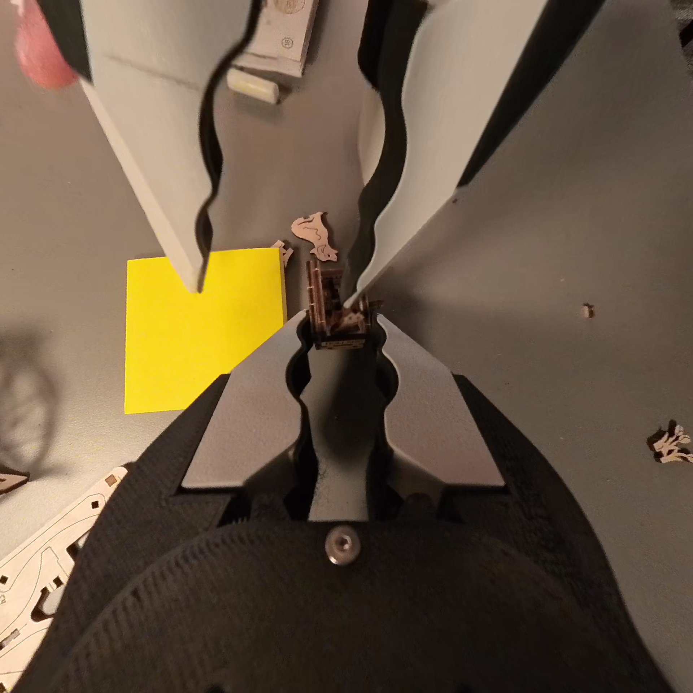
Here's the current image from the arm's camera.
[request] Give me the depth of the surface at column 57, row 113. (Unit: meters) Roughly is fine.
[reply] 0.16 m.
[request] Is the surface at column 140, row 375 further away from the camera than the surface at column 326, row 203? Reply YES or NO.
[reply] NO.
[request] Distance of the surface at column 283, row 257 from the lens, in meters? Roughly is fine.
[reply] 0.15 m.
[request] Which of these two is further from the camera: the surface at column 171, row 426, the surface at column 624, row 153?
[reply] The surface at column 624, row 153.
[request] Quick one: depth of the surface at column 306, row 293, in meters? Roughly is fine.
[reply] 0.16 m.
